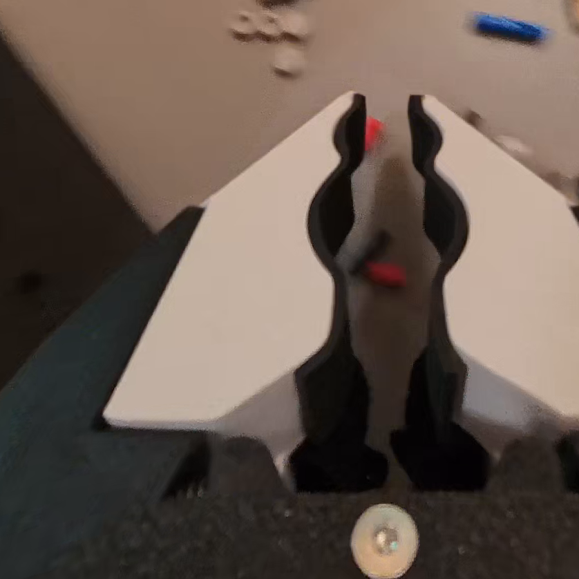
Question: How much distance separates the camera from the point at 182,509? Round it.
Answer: Its depth is about 6cm.

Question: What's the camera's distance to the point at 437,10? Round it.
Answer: Somewhere near 16cm.

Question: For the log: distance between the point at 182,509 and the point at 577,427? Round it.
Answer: I get 4cm.

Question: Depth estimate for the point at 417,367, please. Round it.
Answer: It's 16cm away.

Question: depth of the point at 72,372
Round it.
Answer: 8cm from the camera.

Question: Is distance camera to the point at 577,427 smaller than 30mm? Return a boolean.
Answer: false

